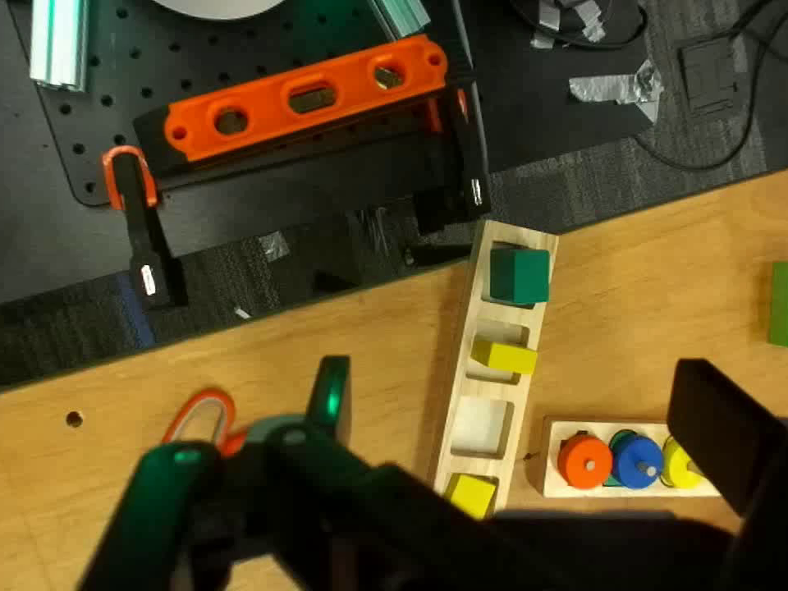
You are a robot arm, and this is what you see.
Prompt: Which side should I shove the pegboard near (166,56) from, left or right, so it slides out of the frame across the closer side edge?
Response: right

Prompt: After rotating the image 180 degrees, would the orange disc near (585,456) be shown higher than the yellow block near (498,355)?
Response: yes

